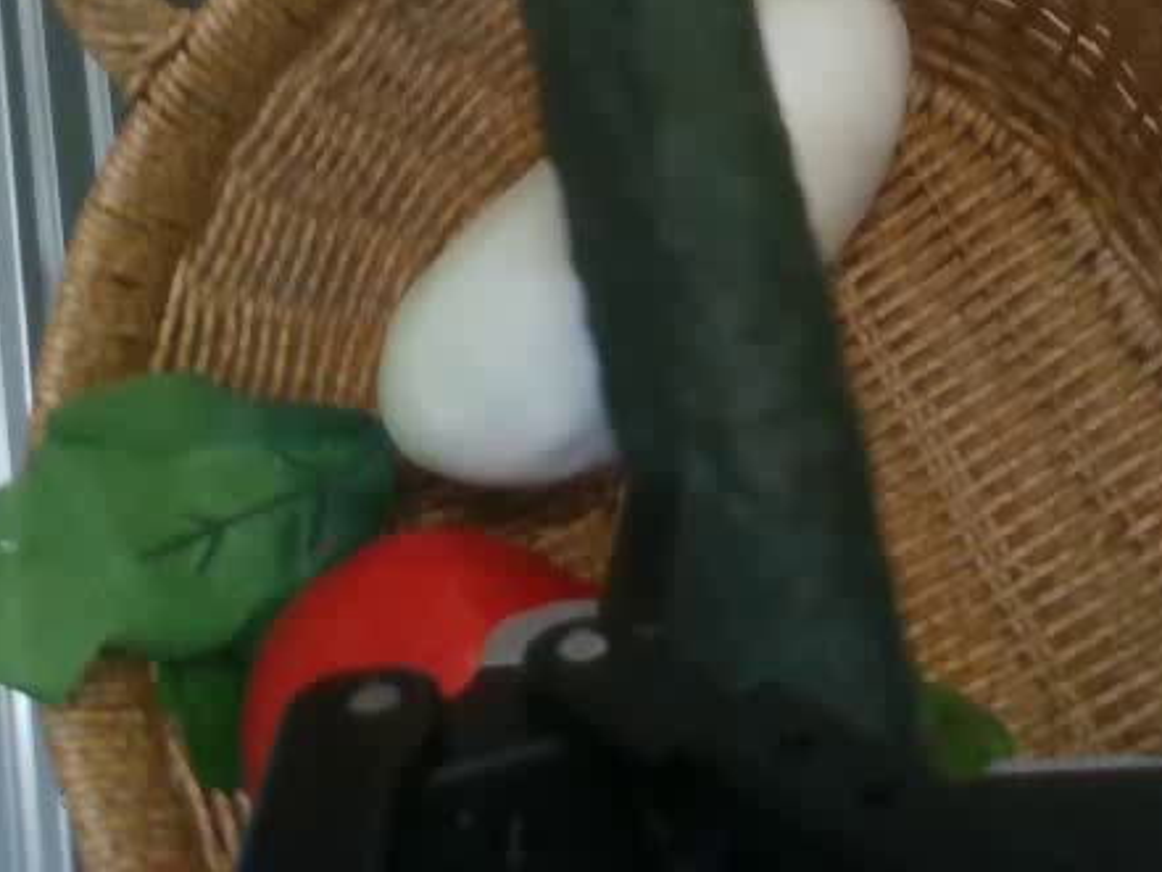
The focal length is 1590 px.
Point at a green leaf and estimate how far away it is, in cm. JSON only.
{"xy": [177, 504], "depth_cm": 31.7}
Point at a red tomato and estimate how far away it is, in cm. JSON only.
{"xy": [417, 601], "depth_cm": 28.5}
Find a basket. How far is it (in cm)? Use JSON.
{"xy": [1150, 293], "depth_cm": 30.3}
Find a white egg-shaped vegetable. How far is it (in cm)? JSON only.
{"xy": [488, 396], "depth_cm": 29.3}
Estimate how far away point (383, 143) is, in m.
0.356
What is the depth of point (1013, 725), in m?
0.303
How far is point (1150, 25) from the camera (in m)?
0.271
